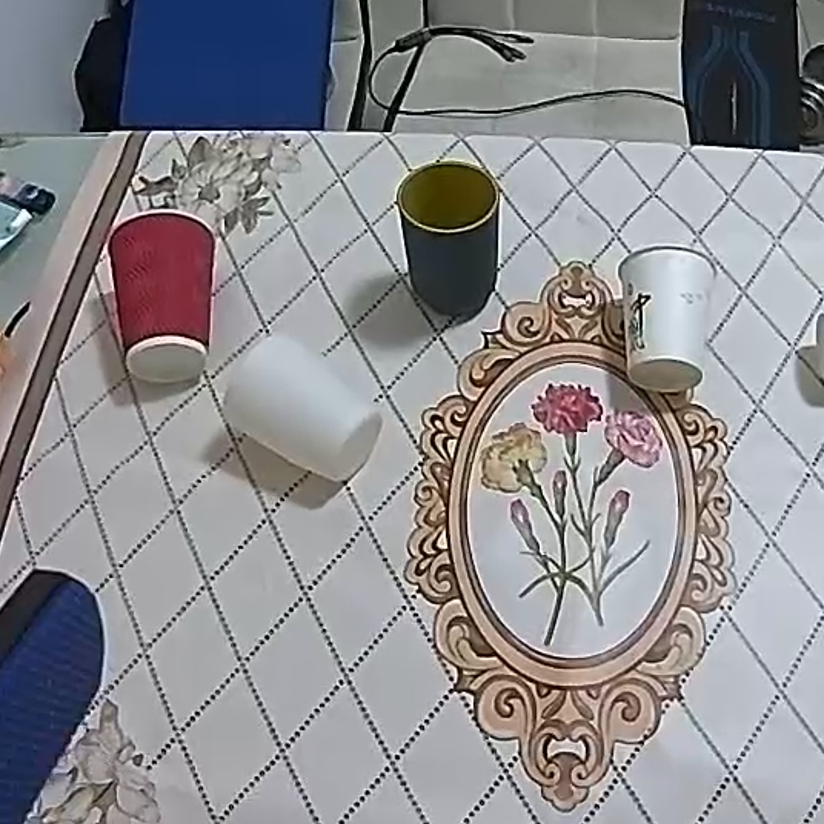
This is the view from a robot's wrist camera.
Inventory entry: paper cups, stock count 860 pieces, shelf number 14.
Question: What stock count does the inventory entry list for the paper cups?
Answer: The entry lists a stock count of 860 pieces.

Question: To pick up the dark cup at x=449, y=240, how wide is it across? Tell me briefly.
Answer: Somewhere near 7.0 centimetres.

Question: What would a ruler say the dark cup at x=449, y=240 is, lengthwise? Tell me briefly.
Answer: Somewhere around 12.0 centimetres.

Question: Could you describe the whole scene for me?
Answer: Several cups sit on a pale tablecloth printed with a diamond grid and an ornate oval frame around carnations. One is red, one is dark with a yellowish inside, one is white with dark markings, and a plain white one lies on its side. Behind the table are a light padded surface, a blue panel and a black cable.

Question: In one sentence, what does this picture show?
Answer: It shows a table with a decorative flowered covering and a handful of red, dark and white cups spread across it.

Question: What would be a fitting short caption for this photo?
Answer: Cups on a floral-patterned tablecloth

